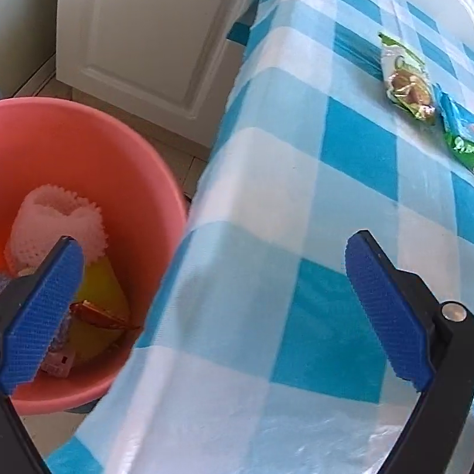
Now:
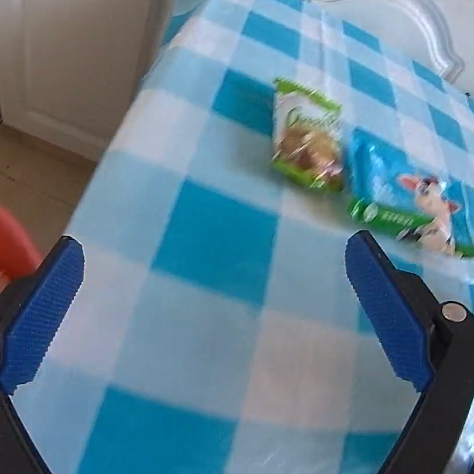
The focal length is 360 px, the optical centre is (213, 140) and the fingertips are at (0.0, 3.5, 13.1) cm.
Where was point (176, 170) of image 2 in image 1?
[321, 91]
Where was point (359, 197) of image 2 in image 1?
[450, 131]
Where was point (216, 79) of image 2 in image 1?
[330, 28]
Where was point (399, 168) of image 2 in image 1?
[470, 119]
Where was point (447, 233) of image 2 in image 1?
out of view
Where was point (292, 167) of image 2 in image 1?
[403, 99]
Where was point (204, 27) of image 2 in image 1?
out of view
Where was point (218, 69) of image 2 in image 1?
[329, 21]
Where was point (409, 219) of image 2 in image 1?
out of view
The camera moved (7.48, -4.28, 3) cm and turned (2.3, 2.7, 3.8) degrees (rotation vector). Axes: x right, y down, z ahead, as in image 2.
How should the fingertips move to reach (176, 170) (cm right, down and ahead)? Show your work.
Match in image 1: (321, 91)
Lens distortion: small
Corrected for the turn = (321, 91) rotated by (-2.3, -2.7, -3.8) degrees = (299, 100)
Shift in x = 299 - 176 = 123 px
Pixels from centre = 299 - 213 = 86 px
Depth = (focal length * move right - pixels from centre * move ahead) / shift = (360 * 7.48 - 86 * 3) / 123 = (2692.8 - 258) / 123 = 2434.8 / 123 = 19.8 cm
Right of the camera = (x - centre x) * depth / focal length = (176 - 213) * 19.8 / 360 = -2.0 cm
Down from the camera = (y - centre y) * depth / focal length = (170 - 140) * 19.8 / 360 = 1.6 cm
Offset = (right, down, depth) - fingertips = (-2.0, 1.6, 19.8) - (0.0, 3.5, 13.1) = (-2.0, -1.9, 6.7) cm
If I closed now, would that point be between the fingertips? no
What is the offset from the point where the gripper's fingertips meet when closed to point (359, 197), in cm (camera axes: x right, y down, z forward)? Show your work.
Match in image 1: (450, 131)
Lens distortion: too large to triangulate
Depth ~ 19.9 cm
Right of the camera ~ 8.6 cm
Down from the camera ~ 3.4 cm
Offset = (right, down, depth) - fingertips = (8.6, 3.4, 19.9) - (0.0, 3.5, 13.1) = (8.6, -0.1, 6.8) cm
If I closed now, would that point be between the fingertips? no
